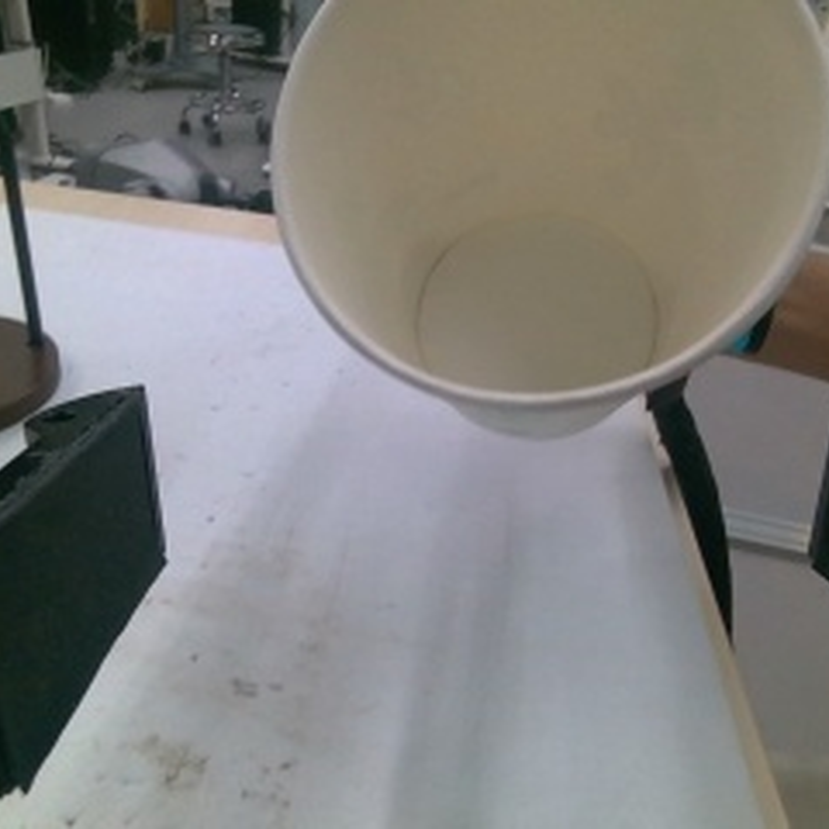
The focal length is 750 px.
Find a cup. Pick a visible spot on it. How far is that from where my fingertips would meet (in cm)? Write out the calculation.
Where the fingertips would meet: at (482, 463), depth ≈ 11.4 cm
Cup: at (554, 164), depth ≈ 14.5 cm
Ahead = object depth − fingertip depth = 14.5 − 11.4 = 3.1 cm
Right of the fingertips ≈ 1.7 cm
Down from the fingertips ≈ -5.6 cm
Straight-line distance = √(ahead² + right² + down²) = √(3.1² + 1.7² + (-5.6)²) = 6.6 cm
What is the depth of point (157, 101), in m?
3.47
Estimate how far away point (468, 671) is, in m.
0.26
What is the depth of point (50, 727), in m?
0.07
